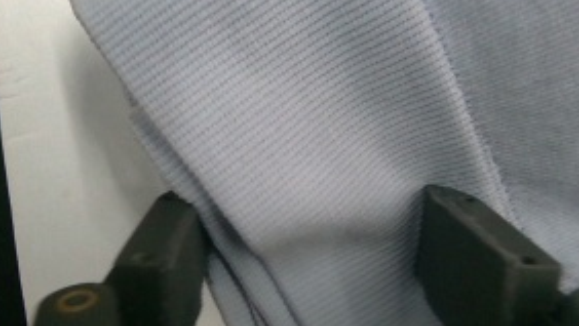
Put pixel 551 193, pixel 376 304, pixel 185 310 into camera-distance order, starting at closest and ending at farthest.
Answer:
pixel 185 310 < pixel 376 304 < pixel 551 193

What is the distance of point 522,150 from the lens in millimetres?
118

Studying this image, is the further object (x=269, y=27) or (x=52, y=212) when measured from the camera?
(x=52, y=212)

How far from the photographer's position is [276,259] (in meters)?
0.099

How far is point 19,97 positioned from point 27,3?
0.091 feet

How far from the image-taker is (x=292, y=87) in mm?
86

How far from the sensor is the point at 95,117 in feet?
0.376

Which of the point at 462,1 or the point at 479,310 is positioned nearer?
the point at 479,310

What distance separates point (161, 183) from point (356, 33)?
59mm

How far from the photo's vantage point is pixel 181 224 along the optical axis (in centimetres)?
7.8

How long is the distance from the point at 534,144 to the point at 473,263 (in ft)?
0.189

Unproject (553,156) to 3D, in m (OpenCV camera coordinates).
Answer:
(0.070, -0.001, 0.121)

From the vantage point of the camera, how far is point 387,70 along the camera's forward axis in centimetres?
9.8

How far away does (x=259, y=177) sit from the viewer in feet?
0.277

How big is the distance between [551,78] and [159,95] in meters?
0.095

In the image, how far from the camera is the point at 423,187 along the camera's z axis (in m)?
0.095

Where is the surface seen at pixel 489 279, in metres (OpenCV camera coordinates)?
(0.032, 0.019, 0.073)

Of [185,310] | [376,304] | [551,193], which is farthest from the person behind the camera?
[551,193]

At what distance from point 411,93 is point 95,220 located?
8.0 centimetres

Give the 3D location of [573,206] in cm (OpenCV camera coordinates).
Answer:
(7.7, 1.2, 12.2)

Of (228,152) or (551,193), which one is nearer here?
(228,152)

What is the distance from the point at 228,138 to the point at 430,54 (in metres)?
0.048

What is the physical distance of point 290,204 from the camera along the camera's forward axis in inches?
3.72
